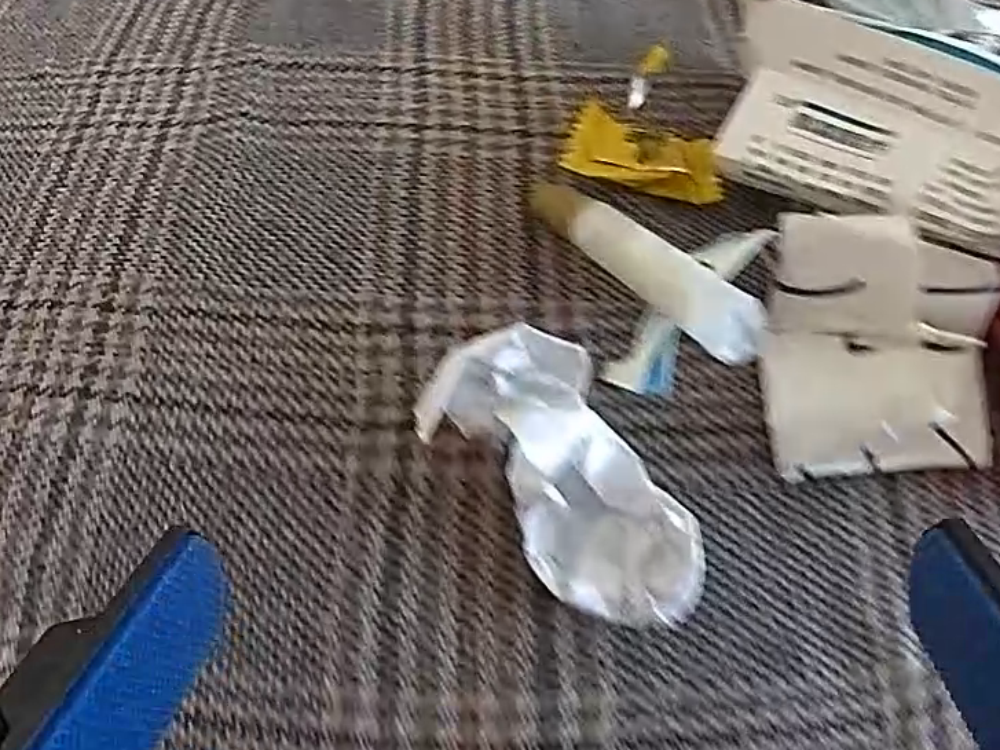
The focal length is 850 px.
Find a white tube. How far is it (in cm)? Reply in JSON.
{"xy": [654, 262], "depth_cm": 18.5}
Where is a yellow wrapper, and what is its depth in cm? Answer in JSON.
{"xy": [640, 152], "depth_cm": 24.7}
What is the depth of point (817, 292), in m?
0.199
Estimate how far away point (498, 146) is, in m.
0.261
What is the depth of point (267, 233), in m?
0.232
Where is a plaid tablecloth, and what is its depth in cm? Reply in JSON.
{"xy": [21, 179], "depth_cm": 23.7}
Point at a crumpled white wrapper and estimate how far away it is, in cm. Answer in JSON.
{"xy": [585, 496], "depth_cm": 17.8}
